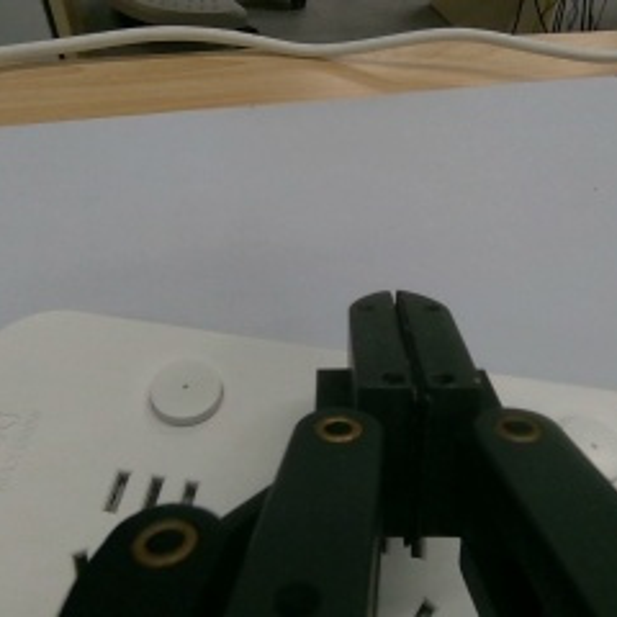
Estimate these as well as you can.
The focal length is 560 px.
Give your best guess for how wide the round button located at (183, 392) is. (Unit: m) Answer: 0.014 m.
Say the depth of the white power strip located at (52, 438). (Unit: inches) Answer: 4.1 in.
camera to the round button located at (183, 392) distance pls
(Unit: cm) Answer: 11.2 cm.
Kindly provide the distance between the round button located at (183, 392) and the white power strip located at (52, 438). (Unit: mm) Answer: 25 mm.
